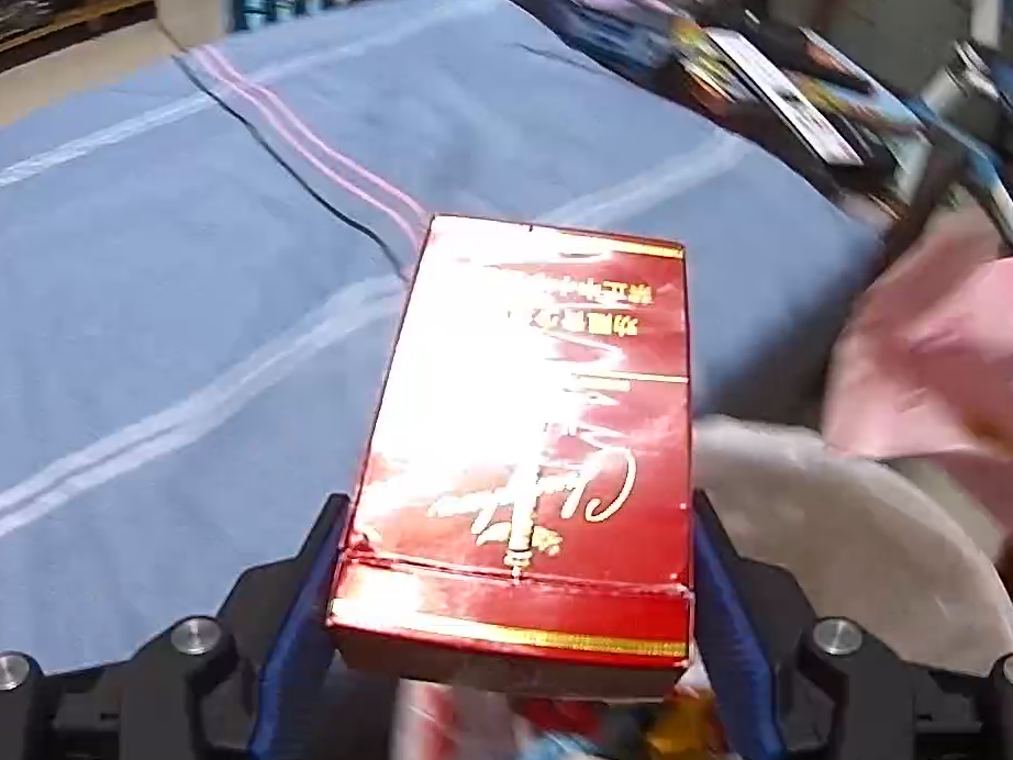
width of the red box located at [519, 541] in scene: 5.4cm
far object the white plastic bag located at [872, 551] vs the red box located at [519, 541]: the white plastic bag
